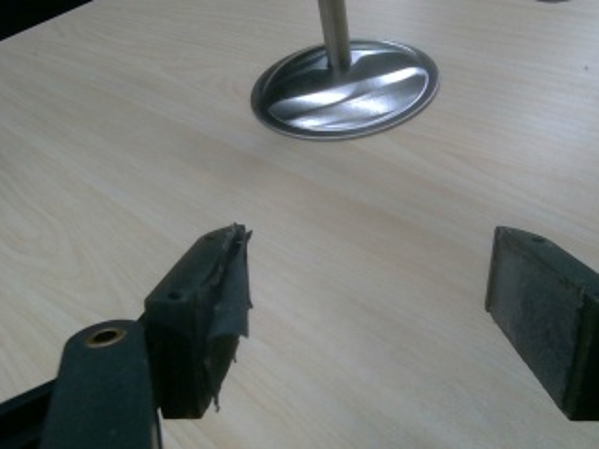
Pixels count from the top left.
In camera coordinates, the surface at (513, 333) has a depth of 0.087 meters.
Seen from the camera, the surface at (508, 81) lies at a depth of 0.286 meters.
Measured in 3D, the distance from the surface at (337, 431) to the surface at (508, 81) is 0.264 meters.
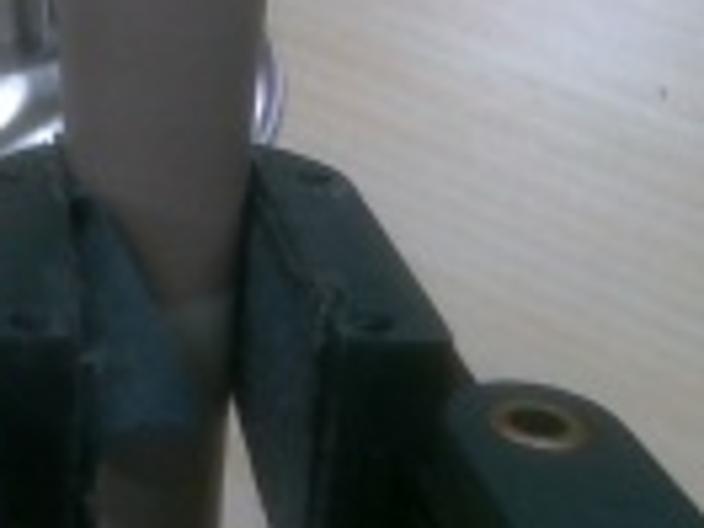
In camera coordinates, the surface at (568, 445) has a depth of 0.076 meters.
Seen from the camera, the surface at (93, 34) lies at a depth of 0.080 meters.
Measured in 3D, the distance from the surface at (568, 445) to the surface at (621, 365) is 0.218 meters.
